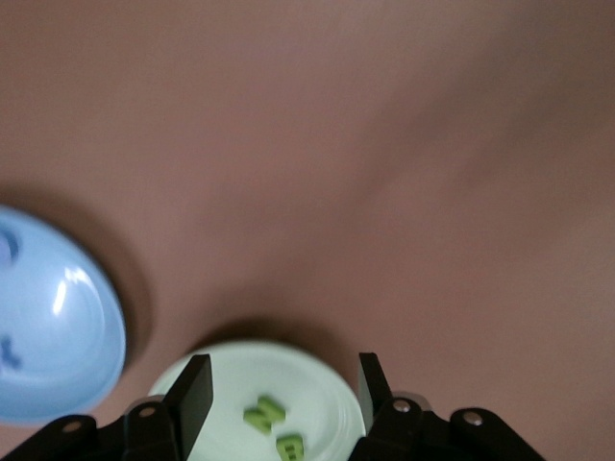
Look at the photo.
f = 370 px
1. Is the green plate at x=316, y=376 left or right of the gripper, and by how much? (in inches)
0.7 inches right.
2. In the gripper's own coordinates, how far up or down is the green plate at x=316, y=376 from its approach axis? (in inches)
3.4 inches down.
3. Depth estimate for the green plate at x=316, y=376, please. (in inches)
Roughly 12.9 inches.
